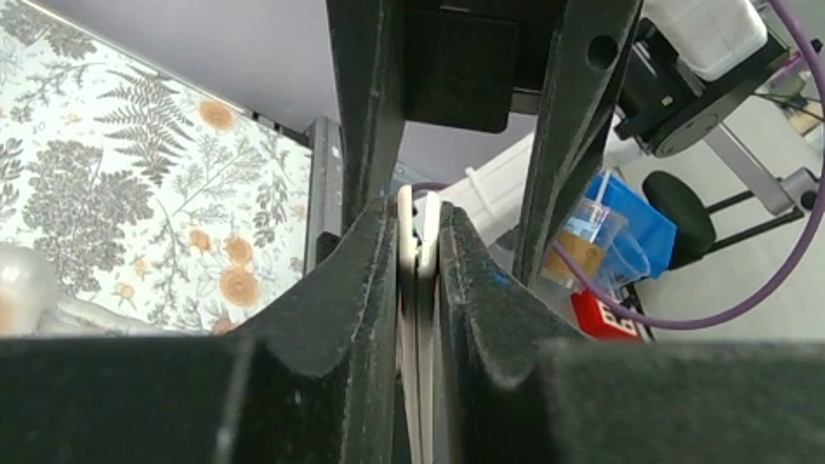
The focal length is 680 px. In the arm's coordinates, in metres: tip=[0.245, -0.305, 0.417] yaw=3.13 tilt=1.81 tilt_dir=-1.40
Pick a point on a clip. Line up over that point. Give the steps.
Clip: at (421, 320)
Where the gripper would land: below the picture
Error right in the picture ≈ 0.005 m
Error up in the picture ≈ -0.023 m, after correcting for the viewing angle (in raw pixels, the point is above the landing spot)
Picture right, in the arm's axes = (cos(yaw), sin(yaw)) = (cos(3.13), sin(3.13)) = (-1.000, 0.012)
Picture up, in the arm's axes = (-sin(yaw), cos(yaw)) = (-0.012, -1.000)
Move = error right · picture right + error up · picture up = 0.005 · (-1.000, 0.012) + (-0.023) · (-0.012, -1.000) = (-0.005, 0.023) m
Goal = tip + move = (0.245, -0.305) + (-0.005, 0.023) = (0.240, -0.282) m
Length of the move = √((-0.005)² + 0.023²) = 0.024 m
Lined up before moving (within 0.02 m)? 0.024 ≥ 0.02, so no
